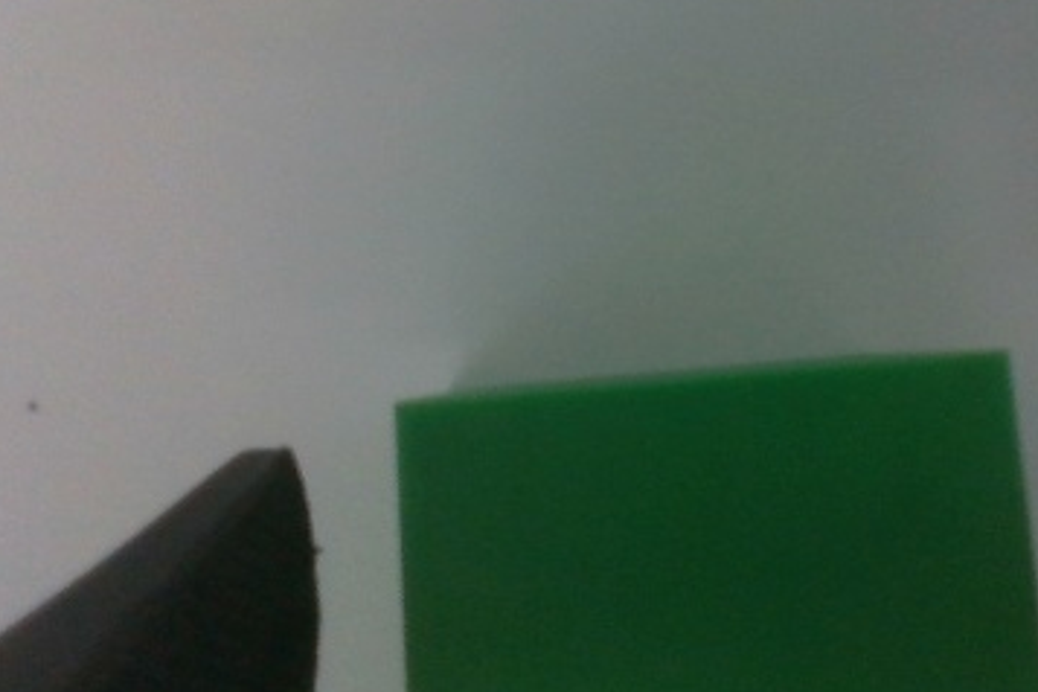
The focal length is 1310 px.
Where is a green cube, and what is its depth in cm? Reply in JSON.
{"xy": [719, 548], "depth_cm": 12.0}
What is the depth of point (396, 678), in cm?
16.0
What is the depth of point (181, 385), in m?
0.164
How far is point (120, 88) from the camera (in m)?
0.170
